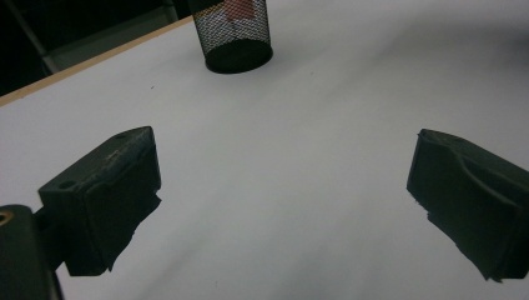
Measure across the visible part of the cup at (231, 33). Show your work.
True size ≈ 7.9 cm
Edges: (199, 38), (269, 29)
Apparent size = √((269 − 199)² + (38 − 29)²) = 71 px
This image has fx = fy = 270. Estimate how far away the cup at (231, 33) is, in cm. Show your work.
Depth = focal length × true size ÷ apparent size = 270 × 7.9 ÷ 71 = 30.0 cm
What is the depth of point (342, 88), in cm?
25.7
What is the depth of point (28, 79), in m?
1.325
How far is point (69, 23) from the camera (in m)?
1.444
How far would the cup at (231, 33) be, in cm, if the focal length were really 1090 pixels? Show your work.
Depth = focal length × true size ÷ apparent size = 1090 × 7.9 ÷ 71 = 121.3 cm
